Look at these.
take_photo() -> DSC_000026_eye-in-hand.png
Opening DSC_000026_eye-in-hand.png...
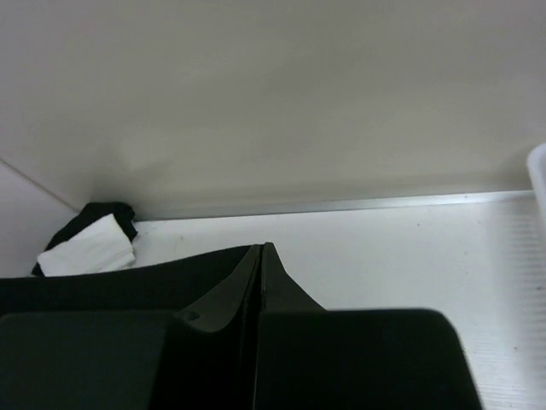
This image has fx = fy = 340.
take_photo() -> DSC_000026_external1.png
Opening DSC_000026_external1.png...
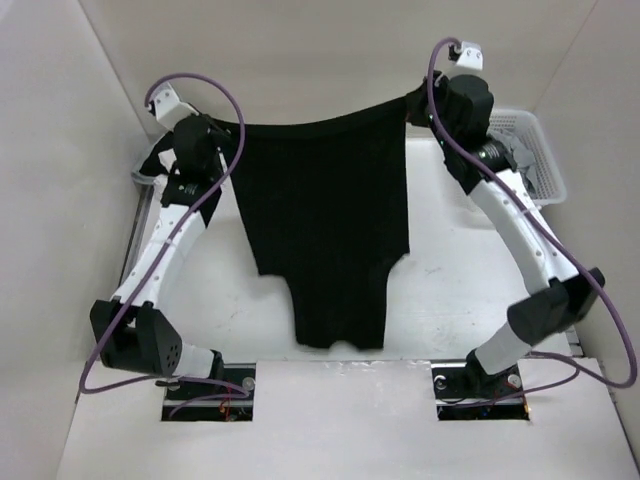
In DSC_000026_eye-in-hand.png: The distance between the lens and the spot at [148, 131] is 54 centimetres.
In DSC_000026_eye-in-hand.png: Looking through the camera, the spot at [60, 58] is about 43 centimetres away.
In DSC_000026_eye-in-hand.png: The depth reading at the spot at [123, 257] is 69 centimetres.
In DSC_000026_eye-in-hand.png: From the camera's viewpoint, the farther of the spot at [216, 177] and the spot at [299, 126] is the spot at [216, 177].
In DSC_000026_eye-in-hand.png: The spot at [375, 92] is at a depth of 41 centimetres.
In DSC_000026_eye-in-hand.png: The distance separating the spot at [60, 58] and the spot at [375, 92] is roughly 41 centimetres.
